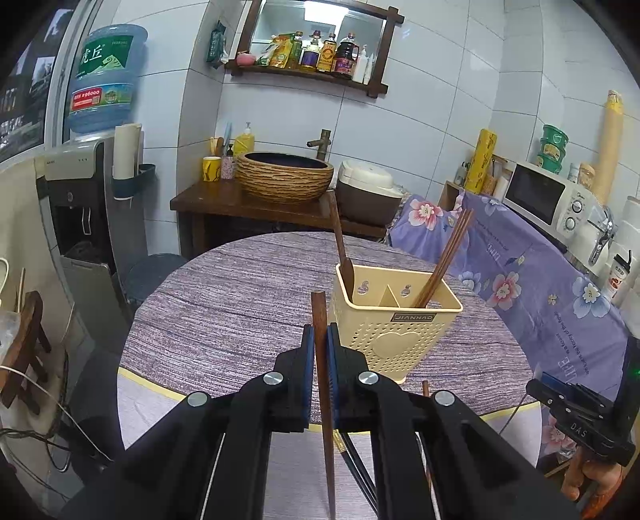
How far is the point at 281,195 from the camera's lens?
820mm

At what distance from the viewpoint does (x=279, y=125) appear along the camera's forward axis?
103.1cm

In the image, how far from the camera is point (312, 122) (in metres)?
1.04

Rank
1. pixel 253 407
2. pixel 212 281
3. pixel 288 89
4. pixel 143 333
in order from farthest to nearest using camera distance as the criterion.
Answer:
pixel 288 89 > pixel 212 281 > pixel 143 333 > pixel 253 407

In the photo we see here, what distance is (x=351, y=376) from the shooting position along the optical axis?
3.04 inches

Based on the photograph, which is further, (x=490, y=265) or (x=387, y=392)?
(x=490, y=265)

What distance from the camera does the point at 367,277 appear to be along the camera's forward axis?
28.2 cm

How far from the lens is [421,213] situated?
2.802 ft

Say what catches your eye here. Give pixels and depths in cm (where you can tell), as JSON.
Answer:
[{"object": "round table", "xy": [224, 304], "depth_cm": 38.9}, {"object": "woven basin", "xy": [284, 178], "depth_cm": 77.2}, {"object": "cream perforated utensil holder", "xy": [394, 316], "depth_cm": 22.8}, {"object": "brown wooden chopstick", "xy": [322, 384], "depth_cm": 11.4}, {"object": "water dispenser", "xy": [80, 192]}, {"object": "wooden spoon", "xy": [342, 248]}]

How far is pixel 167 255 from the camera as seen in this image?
880 millimetres

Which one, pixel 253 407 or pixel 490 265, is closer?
pixel 253 407

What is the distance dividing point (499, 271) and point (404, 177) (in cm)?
71.7

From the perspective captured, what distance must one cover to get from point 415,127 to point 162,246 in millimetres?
1350

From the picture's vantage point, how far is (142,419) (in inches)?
7.51

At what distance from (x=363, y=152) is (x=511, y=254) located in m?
0.85

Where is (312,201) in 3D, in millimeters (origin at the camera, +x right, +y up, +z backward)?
(-31, 259, -927)

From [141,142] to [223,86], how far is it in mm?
526

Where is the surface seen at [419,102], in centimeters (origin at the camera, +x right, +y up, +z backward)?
(51.2, 86.5, -98.7)
